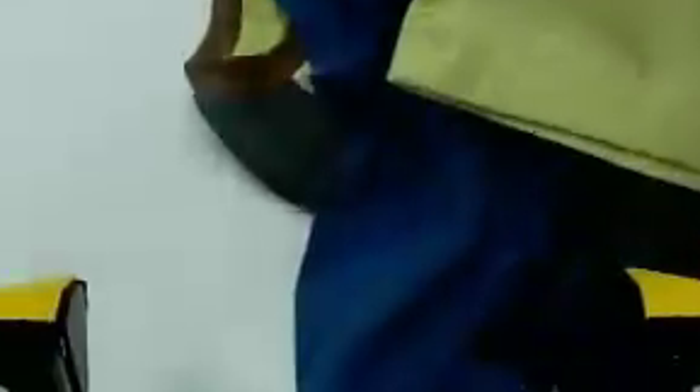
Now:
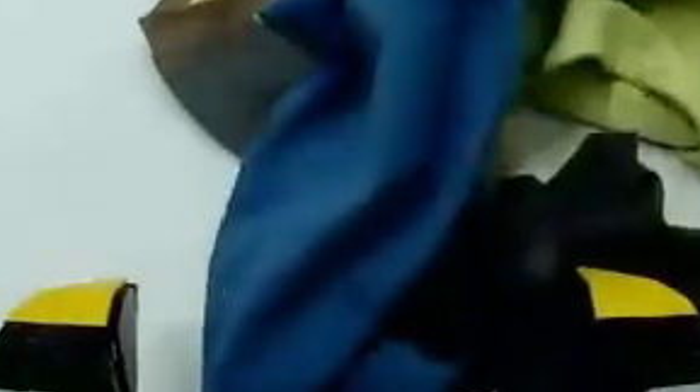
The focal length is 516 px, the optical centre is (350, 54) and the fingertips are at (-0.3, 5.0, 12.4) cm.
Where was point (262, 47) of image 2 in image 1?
[304, 101]
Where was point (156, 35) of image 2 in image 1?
[198, 82]
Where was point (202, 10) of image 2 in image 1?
[240, 65]
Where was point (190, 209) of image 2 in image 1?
[234, 247]
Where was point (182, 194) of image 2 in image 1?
[226, 234]
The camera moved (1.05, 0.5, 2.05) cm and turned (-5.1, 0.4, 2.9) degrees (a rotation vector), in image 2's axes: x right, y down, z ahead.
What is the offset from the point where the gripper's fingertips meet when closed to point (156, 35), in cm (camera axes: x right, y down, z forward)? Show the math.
Same point in image 1: (198, 82)
Lens distortion: too large to triangulate
Depth by eye: about 21.6 cm
Right of the camera: about -8.6 cm
Down from the camera: about -0.9 cm
From the fingertips = (right, down, depth) - fingertips = (-8.6, -0.9, 21.6) - (-0.3, 5.0, 12.4) = (-8.3, -5.9, 9.2) cm
Is that point where the fingertips would close? no
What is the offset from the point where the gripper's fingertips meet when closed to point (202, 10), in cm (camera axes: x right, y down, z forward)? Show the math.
Same point in image 1: (240, 65)
Lens distortion: too large to triangulate
Depth by eye: about 22.0 cm
Right of the camera: about -6.5 cm
Down from the camera: about -1.9 cm
From the fingertips = (right, down, depth) - fingertips = (-6.5, -1.9, 22.0) - (-0.3, 5.0, 12.4) = (-6.2, -6.9, 9.6) cm
Is that point where the fingertips would close? no
